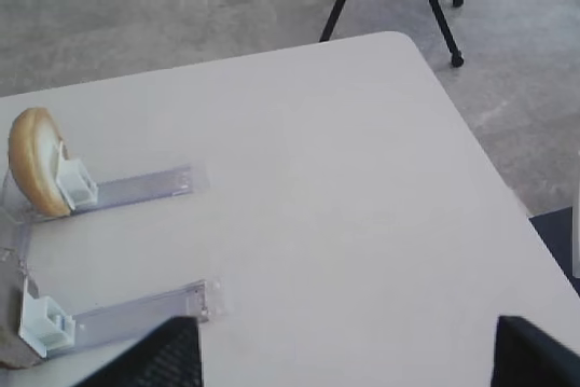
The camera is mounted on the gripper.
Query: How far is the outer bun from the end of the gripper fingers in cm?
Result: roughly 41 centimeters
